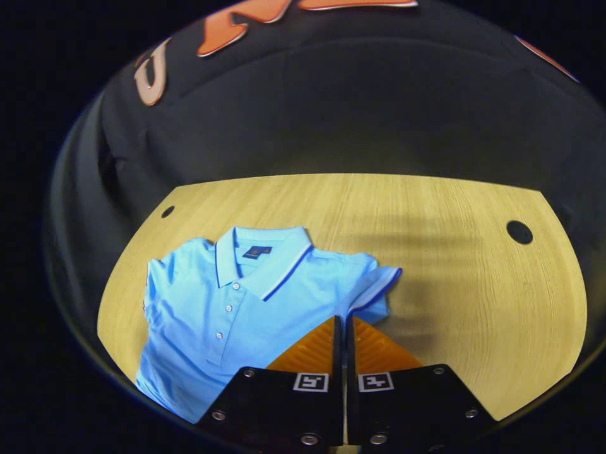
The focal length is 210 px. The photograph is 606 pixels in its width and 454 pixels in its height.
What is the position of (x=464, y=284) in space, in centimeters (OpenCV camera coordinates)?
(17.0, 7.1, 15.8)

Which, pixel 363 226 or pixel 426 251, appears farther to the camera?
pixel 363 226

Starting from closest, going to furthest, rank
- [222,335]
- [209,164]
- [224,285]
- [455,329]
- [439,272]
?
[455,329] < [439,272] < [222,335] < [224,285] < [209,164]

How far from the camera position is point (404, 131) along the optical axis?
24.4cm

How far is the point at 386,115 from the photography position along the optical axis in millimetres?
234

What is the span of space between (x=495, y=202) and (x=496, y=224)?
0.205ft

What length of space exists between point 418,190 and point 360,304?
9.23 inches

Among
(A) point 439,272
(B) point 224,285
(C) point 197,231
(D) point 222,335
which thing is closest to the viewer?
(A) point 439,272

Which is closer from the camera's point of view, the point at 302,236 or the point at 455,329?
the point at 455,329

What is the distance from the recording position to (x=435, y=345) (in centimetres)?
12.7

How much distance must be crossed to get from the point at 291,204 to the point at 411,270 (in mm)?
229

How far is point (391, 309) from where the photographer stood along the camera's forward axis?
173 mm

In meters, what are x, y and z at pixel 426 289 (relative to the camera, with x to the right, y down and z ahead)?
(0.126, 0.075, 0.174)

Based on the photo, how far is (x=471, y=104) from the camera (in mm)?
148

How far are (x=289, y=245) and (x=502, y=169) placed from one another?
0.384 meters

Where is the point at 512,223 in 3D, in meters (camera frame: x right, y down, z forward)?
(0.306, -0.009, 0.177)

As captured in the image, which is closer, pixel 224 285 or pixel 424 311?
pixel 424 311

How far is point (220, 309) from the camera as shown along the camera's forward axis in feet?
0.761

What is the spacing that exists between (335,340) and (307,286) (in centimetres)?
12.8

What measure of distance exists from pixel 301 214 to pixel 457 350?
29.5 cm

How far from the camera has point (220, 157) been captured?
441 millimetres

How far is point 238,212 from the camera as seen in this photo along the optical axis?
14.96 inches

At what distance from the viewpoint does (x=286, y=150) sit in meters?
0.368
